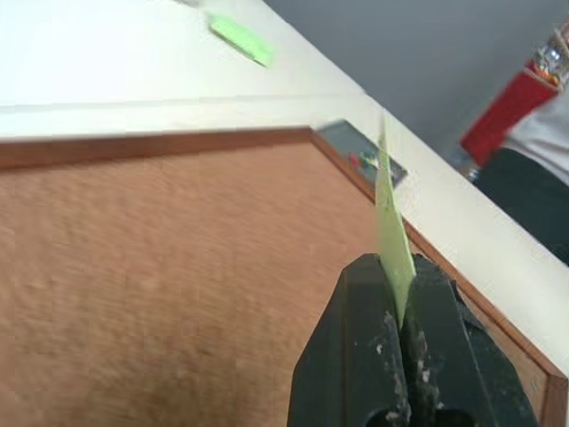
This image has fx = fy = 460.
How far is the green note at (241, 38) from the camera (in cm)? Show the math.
Actual span ≈ 8.1 cm
Opposite edges: (209, 16), (272, 59)
Apparent span = √((272 − 209)² + (59 − 16)²) = 76 px
Distance = focal length × actual span / apparent span = 460 × 8.1 / 76 = 49.0 cm
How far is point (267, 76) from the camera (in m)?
0.477
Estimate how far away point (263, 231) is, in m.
0.251
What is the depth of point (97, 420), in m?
0.135
